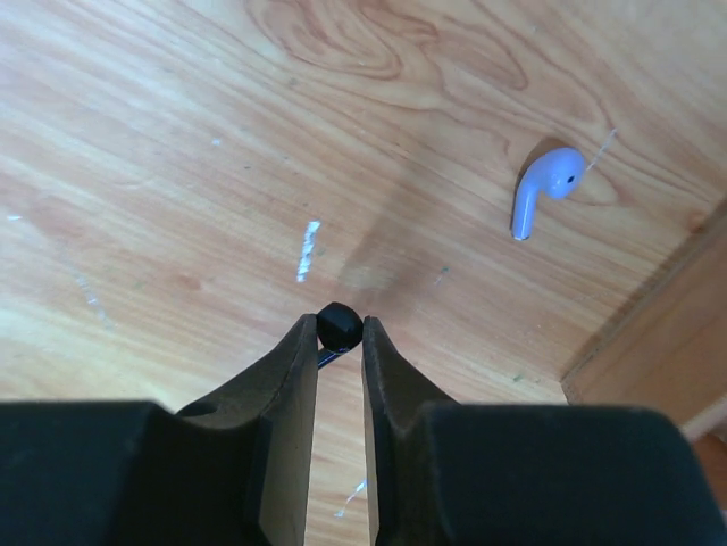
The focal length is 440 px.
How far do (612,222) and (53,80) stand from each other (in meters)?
0.19

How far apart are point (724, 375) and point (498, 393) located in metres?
0.09

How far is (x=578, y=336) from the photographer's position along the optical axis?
18.0 centimetres

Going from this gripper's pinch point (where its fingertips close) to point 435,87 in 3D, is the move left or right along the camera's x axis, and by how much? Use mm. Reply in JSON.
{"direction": "right", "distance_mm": 29}

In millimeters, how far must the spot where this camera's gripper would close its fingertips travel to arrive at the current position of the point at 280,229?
41

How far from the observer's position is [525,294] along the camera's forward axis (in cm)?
16.9

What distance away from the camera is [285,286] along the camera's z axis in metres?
0.17

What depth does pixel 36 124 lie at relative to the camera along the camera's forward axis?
13.8cm

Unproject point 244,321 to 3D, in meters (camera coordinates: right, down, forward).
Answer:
(-0.047, 0.021, 0.179)

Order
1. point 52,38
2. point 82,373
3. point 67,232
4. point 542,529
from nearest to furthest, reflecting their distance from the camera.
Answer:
1. point 542,529
2. point 52,38
3. point 67,232
4. point 82,373

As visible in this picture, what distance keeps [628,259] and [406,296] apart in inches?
3.25

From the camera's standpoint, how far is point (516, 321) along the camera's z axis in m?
0.18

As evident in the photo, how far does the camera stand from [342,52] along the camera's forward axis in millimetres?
126

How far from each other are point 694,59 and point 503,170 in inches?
2.33

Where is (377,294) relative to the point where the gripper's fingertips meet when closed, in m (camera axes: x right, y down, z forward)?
(0.013, -0.010, 0.022)

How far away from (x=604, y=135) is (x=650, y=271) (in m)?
0.06

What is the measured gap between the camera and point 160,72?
13.0cm

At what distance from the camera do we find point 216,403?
78mm

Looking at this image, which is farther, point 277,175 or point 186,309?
point 186,309

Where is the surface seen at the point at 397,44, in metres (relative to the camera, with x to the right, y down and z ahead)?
(0.010, -0.064, 0.125)

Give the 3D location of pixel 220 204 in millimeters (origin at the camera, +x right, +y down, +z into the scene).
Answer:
(-48, -23, 152)

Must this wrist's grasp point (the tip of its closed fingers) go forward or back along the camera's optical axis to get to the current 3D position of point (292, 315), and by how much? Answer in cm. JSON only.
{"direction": "forward", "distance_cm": 2.8}

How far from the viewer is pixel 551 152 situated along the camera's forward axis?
13.5 centimetres

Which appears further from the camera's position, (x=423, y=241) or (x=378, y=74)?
(x=423, y=241)

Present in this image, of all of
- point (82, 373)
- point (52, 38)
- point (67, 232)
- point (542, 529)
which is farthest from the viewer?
point (82, 373)

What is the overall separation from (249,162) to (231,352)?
8.4 centimetres
